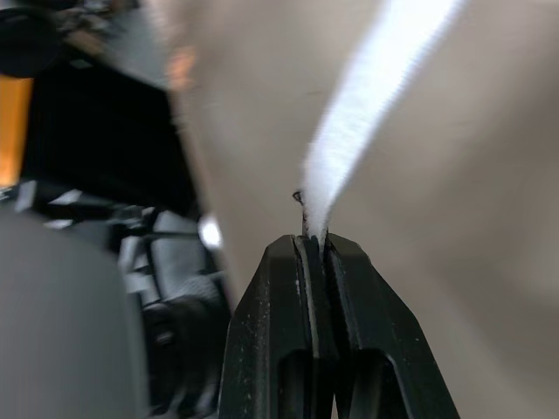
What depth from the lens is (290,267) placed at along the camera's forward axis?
71 mm

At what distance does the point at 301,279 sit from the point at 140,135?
2.773 ft

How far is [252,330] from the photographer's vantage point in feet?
0.20

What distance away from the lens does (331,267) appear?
72 mm

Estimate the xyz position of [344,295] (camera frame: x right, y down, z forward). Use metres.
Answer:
(0.013, 0.016, 0.065)

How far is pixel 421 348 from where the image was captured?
6.1 centimetres

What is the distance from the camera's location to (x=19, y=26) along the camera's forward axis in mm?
215

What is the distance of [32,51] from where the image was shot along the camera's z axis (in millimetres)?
225

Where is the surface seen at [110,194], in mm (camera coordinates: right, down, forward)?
(-397, -43, 803)

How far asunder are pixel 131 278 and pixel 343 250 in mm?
155

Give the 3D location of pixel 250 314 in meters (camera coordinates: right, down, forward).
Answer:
(-0.005, 0.019, 0.064)

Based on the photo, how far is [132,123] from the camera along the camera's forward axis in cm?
81.2

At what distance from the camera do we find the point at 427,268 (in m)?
0.11

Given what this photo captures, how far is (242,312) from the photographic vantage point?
6.5cm
